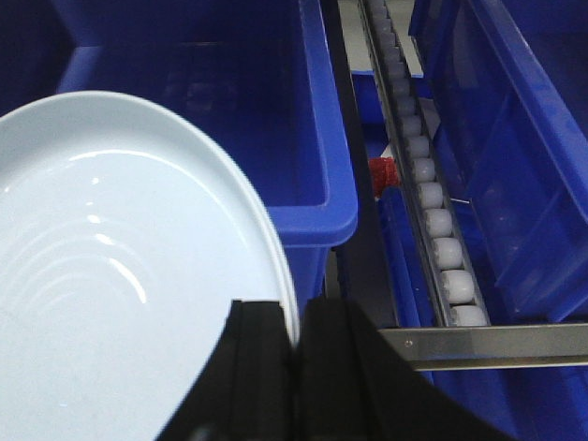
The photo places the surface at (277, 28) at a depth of 63 centimetres.
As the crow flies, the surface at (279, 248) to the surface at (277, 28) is 58 centimetres.
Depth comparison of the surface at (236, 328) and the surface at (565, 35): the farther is the surface at (565, 35).
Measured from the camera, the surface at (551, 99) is 32 centimetres away.
